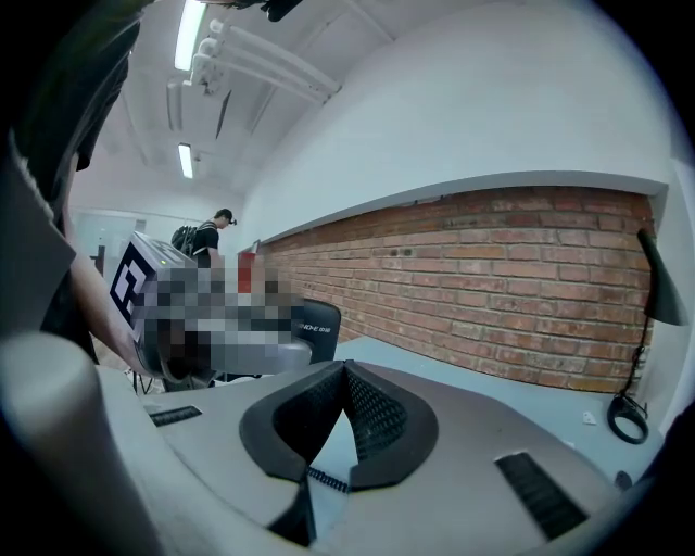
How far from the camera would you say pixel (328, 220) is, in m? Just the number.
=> 1.04
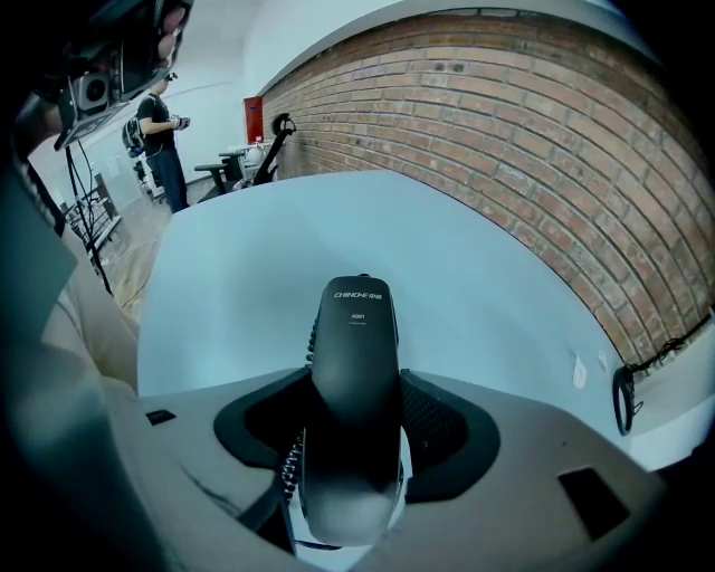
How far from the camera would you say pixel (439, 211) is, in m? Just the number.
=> 0.40
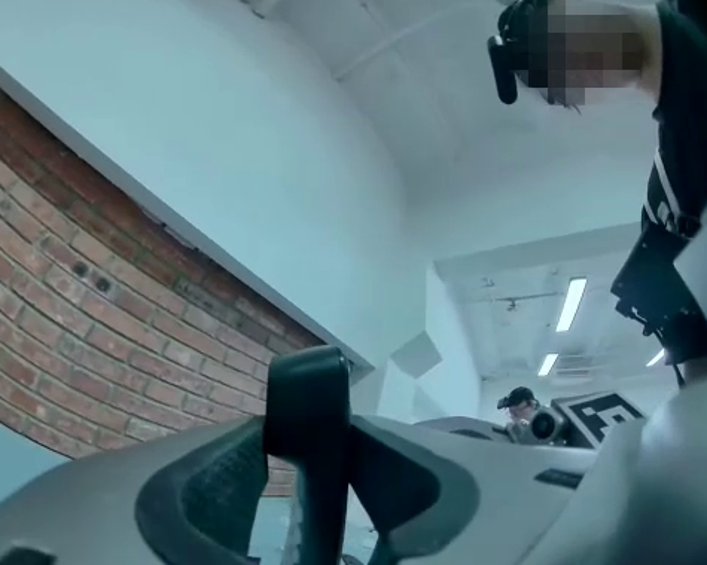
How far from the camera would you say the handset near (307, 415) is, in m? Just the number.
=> 0.09
